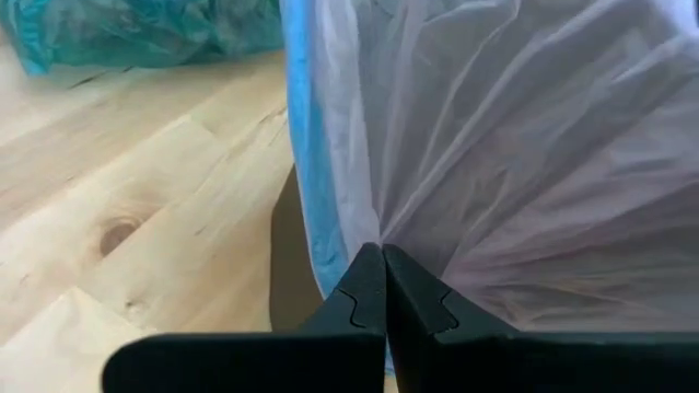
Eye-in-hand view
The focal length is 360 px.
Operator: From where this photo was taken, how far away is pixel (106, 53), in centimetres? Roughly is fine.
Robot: Pixel (106, 53) sits 25 cm from the camera.
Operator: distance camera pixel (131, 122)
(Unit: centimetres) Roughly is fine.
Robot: Pixel (131, 122) is at a depth of 26 cm.
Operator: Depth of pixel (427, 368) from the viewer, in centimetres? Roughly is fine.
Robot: Pixel (427, 368) has a depth from the camera of 6 cm.
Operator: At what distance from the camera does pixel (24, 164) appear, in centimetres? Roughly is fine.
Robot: Pixel (24, 164) lies at roughly 21 cm from the camera.
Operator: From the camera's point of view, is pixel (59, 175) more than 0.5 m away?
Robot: no
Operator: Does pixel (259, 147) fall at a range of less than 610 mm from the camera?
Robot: yes
